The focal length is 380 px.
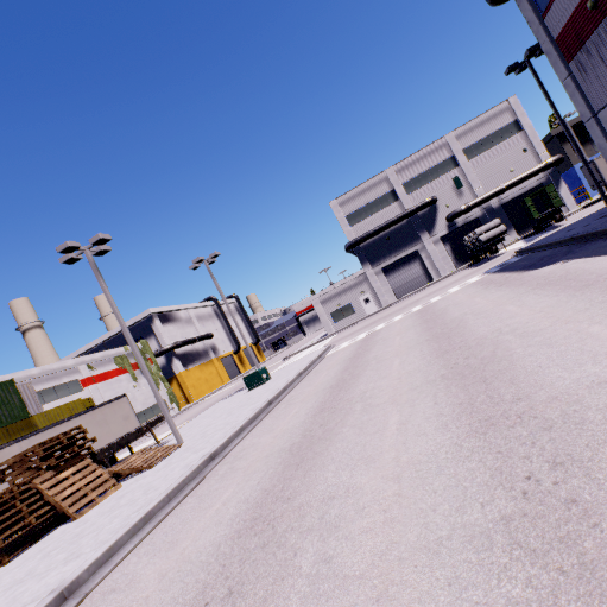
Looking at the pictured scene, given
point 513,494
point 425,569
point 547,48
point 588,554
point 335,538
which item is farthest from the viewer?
point 547,48

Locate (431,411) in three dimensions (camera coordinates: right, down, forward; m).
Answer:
(2.19, 1.83, 6.32)

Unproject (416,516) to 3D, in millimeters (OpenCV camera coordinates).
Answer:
(1170, 2179, 3854)

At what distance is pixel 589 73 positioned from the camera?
17450 mm

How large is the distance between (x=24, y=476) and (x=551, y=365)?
52.8 feet

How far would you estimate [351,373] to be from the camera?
14032mm

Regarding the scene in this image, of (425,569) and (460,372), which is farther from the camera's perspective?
(460,372)

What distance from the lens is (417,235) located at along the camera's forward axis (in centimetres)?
4580

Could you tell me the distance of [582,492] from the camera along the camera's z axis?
9.68 feet

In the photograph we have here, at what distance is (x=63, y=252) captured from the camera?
17233mm

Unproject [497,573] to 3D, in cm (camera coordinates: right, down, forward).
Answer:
(142, 197, 270)

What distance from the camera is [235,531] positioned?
591cm

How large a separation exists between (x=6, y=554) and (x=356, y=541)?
40.2 feet

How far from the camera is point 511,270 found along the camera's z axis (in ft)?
62.8

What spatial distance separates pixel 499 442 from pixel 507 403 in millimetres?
1025

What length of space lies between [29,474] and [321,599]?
46.0 ft

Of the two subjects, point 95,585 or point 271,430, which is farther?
point 271,430

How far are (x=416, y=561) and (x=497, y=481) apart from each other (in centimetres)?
113

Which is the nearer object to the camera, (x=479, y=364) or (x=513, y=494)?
(x=513, y=494)

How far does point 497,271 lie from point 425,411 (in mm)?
18758

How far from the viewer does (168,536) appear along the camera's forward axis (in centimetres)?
734

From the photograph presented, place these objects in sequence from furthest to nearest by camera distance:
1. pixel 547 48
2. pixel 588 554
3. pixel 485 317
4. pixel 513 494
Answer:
pixel 547 48
pixel 485 317
pixel 513 494
pixel 588 554

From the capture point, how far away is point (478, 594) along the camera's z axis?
103 inches
